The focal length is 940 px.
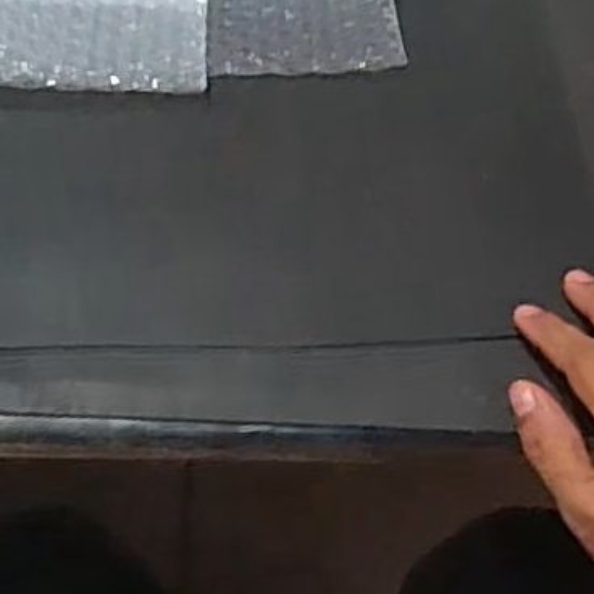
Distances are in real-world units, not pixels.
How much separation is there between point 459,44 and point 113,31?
183 mm

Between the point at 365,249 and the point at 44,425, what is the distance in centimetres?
16.8

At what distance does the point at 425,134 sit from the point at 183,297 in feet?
0.489

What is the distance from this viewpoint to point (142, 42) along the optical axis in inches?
18.66

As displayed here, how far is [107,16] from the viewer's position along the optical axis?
0.476m

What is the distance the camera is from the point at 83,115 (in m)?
0.459

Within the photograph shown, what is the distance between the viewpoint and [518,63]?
19.80 inches

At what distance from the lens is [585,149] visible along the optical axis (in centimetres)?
48.2

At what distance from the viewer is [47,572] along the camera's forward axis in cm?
60.4

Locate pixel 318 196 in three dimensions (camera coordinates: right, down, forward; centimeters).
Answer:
(1.0, -5.0, 46.3)

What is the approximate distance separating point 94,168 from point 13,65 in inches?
2.68

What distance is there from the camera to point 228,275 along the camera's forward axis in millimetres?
445

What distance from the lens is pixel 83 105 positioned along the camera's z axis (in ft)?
1.508

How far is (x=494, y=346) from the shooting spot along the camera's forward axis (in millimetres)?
436

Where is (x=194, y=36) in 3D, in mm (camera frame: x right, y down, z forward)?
(-53, -137, 482)

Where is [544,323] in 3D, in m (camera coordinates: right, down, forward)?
(0.101, 0.009, 0.420)
